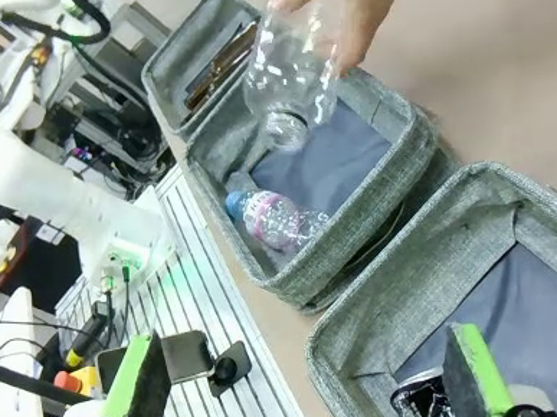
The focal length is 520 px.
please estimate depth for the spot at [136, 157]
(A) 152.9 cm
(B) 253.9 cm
B
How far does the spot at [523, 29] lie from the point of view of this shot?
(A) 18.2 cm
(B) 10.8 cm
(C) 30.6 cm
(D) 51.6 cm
D
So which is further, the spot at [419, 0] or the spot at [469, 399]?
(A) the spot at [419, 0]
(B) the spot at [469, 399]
A
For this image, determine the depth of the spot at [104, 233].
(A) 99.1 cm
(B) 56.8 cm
A
